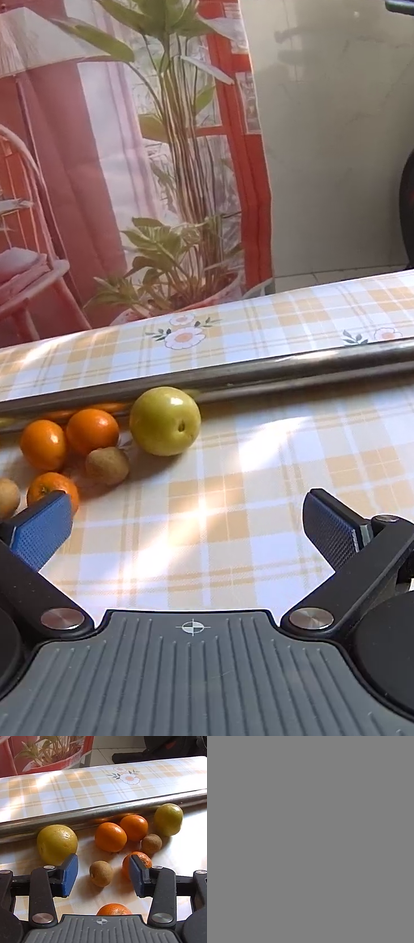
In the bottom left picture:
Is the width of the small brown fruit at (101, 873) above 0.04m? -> no
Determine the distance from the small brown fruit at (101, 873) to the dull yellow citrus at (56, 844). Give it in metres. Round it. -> 0.06m
